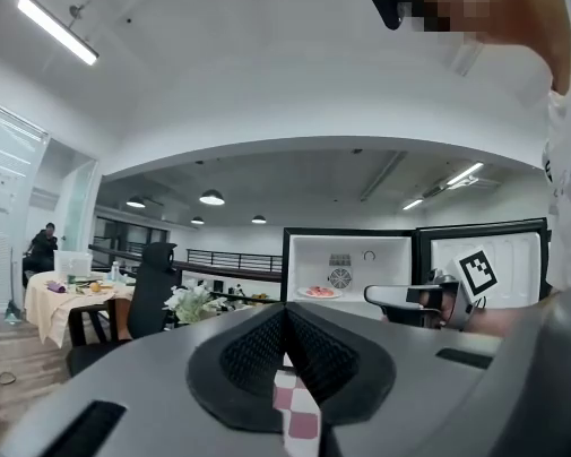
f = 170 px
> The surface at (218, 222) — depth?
approximately 5.65 m
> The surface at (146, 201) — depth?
approximately 4.31 m
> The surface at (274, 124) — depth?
approximately 1.47 m
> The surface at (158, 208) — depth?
approximately 4.73 m
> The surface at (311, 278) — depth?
approximately 0.69 m
